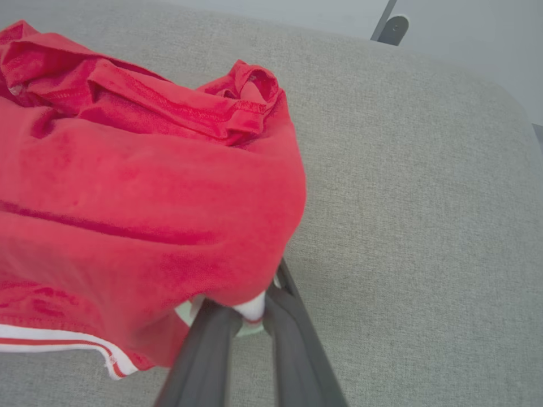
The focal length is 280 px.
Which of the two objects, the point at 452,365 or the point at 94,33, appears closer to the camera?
the point at 452,365

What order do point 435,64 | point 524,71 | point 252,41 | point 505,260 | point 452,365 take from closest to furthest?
point 452,365, point 505,260, point 252,41, point 435,64, point 524,71

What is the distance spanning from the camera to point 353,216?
0.763ft

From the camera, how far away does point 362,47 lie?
32.2 centimetres

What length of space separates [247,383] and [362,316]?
0.092m

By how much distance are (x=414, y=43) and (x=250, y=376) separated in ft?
2.084

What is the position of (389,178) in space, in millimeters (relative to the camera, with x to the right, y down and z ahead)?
(103, -21, 254)

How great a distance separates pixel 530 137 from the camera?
12.89 inches

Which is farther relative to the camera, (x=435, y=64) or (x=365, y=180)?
(x=435, y=64)

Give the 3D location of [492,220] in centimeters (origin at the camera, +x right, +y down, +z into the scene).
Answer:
(19.9, 1.6, 26.4)

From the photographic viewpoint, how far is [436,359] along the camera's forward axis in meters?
0.209

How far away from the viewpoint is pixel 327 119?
0.264 m

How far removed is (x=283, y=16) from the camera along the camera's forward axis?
48.1 centimetres

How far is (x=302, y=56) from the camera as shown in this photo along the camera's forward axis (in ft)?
0.964

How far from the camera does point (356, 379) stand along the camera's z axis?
0.194 metres

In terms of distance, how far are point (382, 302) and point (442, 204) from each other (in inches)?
4.24

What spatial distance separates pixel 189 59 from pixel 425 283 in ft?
0.936
